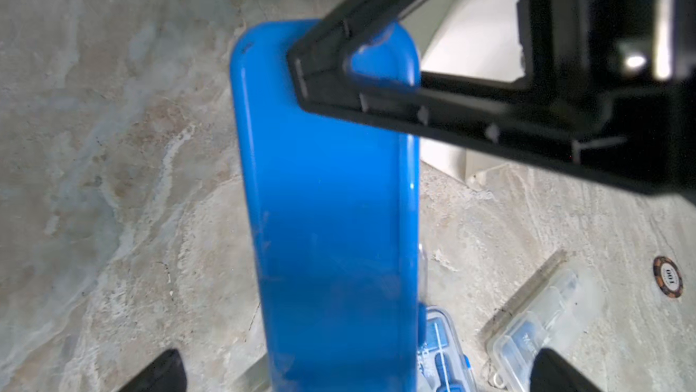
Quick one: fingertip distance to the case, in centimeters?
Around 4cm, I'd say.
